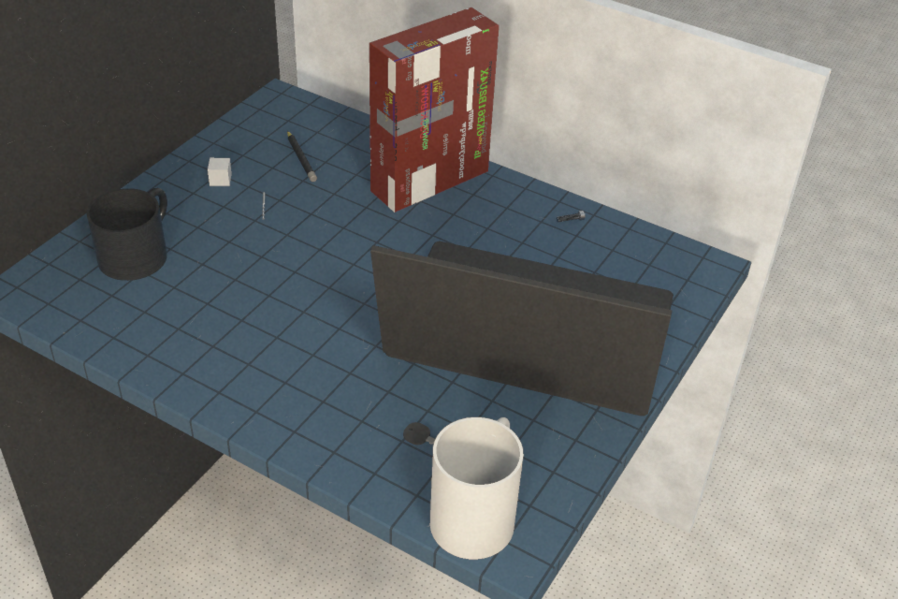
Q: what is distance of the cube at (219, 171) to the camera
Use centimetres. No need to be exact. Spell it out.
A: One hundred fifty-five centimetres
Q: What distance is the spot at (180, 451) from the camera at? Use centimetres. No need to be exact. Spell it out.
A: One hundred ninety-five centimetres
Q: What's the depth to the laptop at (523, 323)? Use centimetres. No need to be exact. Spell it out.
A: One hundred twenty-one centimetres
Q: how far away is the spot at (357, 328) from the camera in this shot
Use centimetres. No need to be exact. Spell it out.
A: One hundred thirty-eight centimetres
Q: which one closer to camera, the pen at (301, 157) or the mug at (471, 507)?
A: The mug
Q: The spot at (472, 456) and the spot at (446, 256): which of them is farther from the lens?
A: The spot at (446, 256)
